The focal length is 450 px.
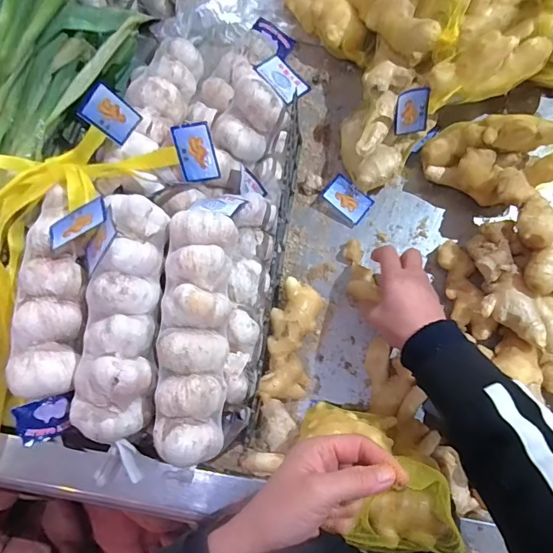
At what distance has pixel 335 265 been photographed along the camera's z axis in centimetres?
56.4

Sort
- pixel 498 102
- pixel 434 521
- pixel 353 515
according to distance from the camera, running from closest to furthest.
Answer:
pixel 353 515, pixel 434 521, pixel 498 102

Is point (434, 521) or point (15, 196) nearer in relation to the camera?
point (434, 521)

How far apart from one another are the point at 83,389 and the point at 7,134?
0.289 meters

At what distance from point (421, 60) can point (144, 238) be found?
1.287ft

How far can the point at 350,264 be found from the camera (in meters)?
0.557

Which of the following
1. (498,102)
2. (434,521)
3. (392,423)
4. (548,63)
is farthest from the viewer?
(498,102)

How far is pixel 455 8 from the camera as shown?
48.4cm

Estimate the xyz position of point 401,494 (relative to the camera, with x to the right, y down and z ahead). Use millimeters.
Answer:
(119, 208, 400)

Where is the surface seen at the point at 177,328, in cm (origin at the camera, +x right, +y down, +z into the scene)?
(-8.8, 4.8, 41.5)

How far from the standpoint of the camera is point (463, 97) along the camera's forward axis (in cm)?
52.3

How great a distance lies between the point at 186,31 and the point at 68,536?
0.933m

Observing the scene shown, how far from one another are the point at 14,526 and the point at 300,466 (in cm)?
89.6

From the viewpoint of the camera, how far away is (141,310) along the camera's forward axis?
42.5 centimetres

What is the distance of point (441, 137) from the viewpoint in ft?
1.767

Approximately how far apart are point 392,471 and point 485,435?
0.293 ft

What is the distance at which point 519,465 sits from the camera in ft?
1.000

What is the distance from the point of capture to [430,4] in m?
0.518

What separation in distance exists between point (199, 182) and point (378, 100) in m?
0.231

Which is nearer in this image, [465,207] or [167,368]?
[167,368]

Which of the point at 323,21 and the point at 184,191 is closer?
the point at 184,191

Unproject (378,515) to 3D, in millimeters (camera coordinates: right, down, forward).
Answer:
(96, 226, 399)

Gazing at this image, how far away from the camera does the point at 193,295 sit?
1.319ft
